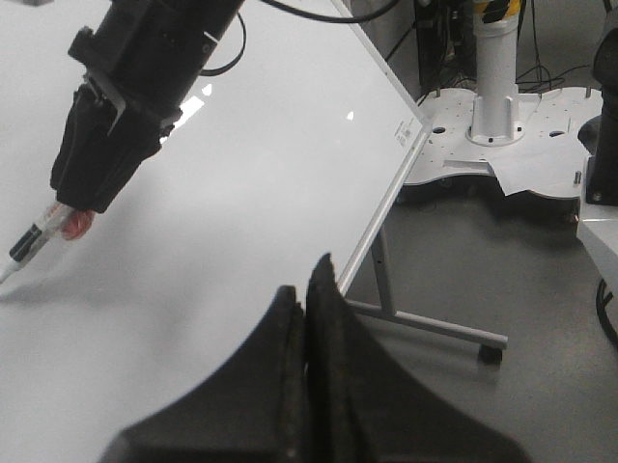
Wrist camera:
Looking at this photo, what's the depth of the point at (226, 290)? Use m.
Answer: 0.467 m.
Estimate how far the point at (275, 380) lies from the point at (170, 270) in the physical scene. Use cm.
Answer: 38.3 cm.
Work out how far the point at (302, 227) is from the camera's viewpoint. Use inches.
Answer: 21.9 in.
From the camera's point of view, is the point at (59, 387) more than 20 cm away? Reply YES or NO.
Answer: YES.
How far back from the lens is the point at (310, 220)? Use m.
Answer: 0.566 m.
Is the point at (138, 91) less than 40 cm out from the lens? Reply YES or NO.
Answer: YES.
